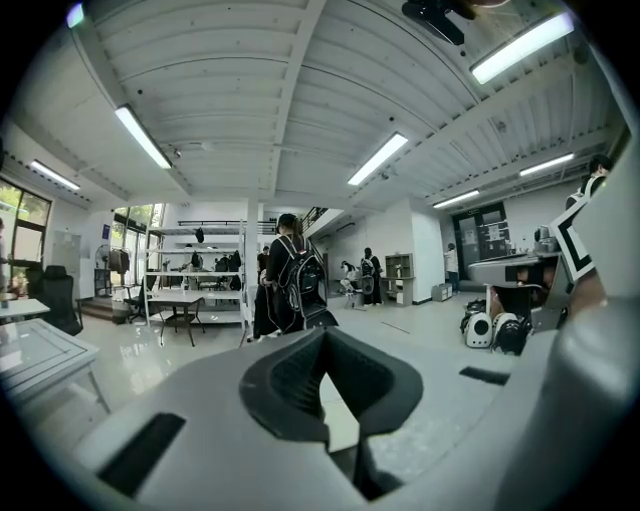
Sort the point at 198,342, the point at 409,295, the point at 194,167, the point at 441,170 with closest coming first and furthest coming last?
the point at 198,342
the point at 194,167
the point at 441,170
the point at 409,295

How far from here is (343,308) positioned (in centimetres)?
377.8

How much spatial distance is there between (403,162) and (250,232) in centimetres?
347.4

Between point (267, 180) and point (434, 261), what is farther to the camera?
point (434, 261)

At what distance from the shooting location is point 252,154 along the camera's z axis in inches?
84.09

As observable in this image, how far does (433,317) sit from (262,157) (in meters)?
4.374

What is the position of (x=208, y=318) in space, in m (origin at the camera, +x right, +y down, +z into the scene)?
(-2.173, 1.240, 2.458)

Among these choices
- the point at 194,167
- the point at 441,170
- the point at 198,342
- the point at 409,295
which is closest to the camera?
the point at 198,342

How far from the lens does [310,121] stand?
5.409ft

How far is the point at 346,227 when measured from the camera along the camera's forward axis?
5757 mm

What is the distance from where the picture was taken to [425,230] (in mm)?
3834

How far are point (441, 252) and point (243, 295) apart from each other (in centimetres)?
543.4

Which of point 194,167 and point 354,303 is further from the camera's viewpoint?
point 354,303

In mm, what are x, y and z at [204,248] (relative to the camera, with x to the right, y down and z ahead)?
(-2162, -126, 2448)

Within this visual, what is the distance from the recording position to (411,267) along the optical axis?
3.594m

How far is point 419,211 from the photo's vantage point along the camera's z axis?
386.1 centimetres

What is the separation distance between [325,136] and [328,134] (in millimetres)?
58

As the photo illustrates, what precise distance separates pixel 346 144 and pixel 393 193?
7.585 feet

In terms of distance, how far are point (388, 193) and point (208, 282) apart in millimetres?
5065

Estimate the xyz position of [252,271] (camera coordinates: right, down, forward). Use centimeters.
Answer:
(-142.7, 34.3, 305.9)

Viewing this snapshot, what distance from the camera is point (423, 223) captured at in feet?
12.630

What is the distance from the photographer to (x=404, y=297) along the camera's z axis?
3.483 meters
